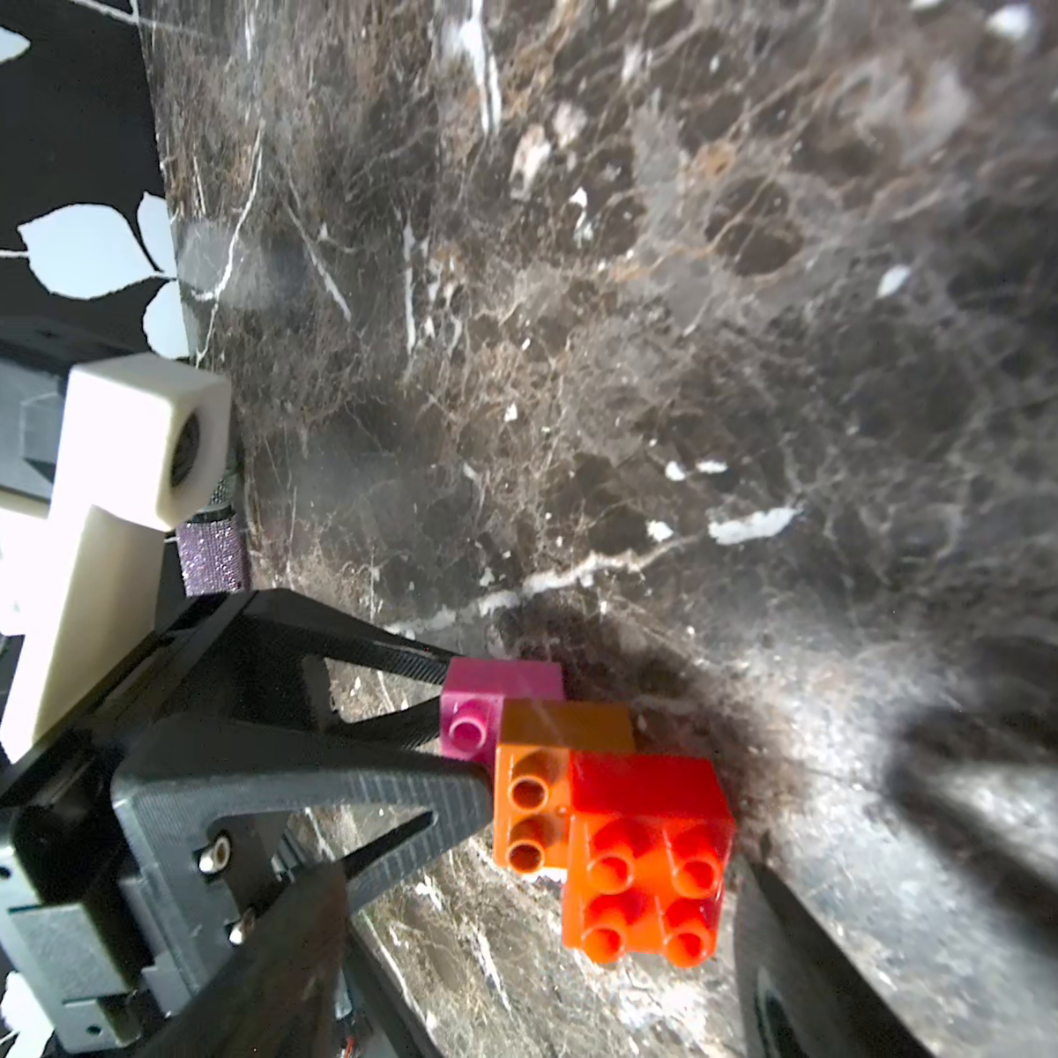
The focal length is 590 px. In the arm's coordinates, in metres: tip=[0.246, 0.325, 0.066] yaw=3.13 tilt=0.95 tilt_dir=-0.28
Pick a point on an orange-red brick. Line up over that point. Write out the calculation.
Orange-red brick: pixel (645, 851)
Where the gripper would land: (672, 801)
Offset right in the image ≈ -0.002 m
Offset up in the image ≈ -0.009 m
Image right, in the arm's axes = (cos(yaw), sin(yaw)) = (cos(3.13), sin(3.13)) = (-1.000, 0.012)
Image up, in the arm's axes = (-sin(yaw), cos(yaw)) = (-0.012, -1.000)
Move = offset right × image right + offset up × image up = -0.002 × (-1.000, 0.012) + (-0.009) × (-0.012, -1.000) = (0.002, 0.009) m
Goal = tip + move = (0.246, 0.325) + (0.002, 0.009) = (0.248, 0.334) m
Length of the move = √(0.002² + 0.009²) = 0.009 m
Already lined up (within 0.02 m)? 0.009 < 0.02, so yes
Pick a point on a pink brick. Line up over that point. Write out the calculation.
Pink brick: pixel (502, 684)
Where the gripper would land: (672, 801)
Offset right in the image ≈ -0.054 m
Offset up in the image ≈ 0.002 m
Image right, in the arm's axes = (cos(yaw), sin(yaw)) = (cos(3.13), sin(3.13)) = (-1.000, 0.012)
Image up, in the arm's axes = (-sin(yaw), cos(yaw)) = (-0.012, -1.000)
Move = offset right × image right + offset up × image up = -0.054 × (-1.000, 0.012) + 0.002 × (-0.012, -1.000) = (0.054, -0.003) m
Goal = tip + move = (0.246, 0.325) + (0.054, -0.003) = (0.300, 0.322) m
Length of the move = √(0.054² + (-0.003)²) = 0.054 m
Already lined up (within 0.02 m)? 0.054 ≥ 0.02, so no
